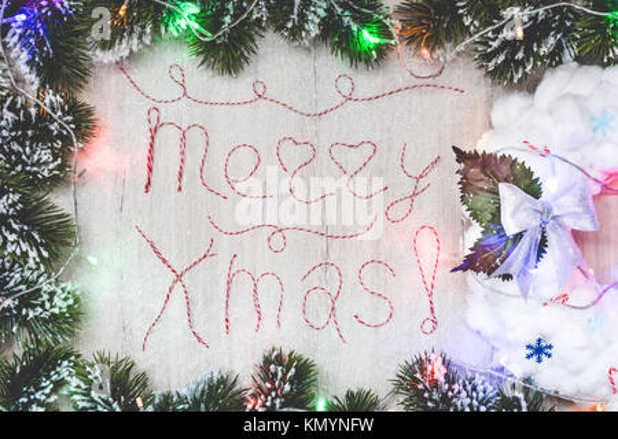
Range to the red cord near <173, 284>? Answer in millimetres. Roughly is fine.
655mm
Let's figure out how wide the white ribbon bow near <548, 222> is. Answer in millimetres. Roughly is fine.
78mm
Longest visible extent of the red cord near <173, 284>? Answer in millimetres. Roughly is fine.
102mm
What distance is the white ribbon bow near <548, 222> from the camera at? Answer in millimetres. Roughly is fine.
622mm
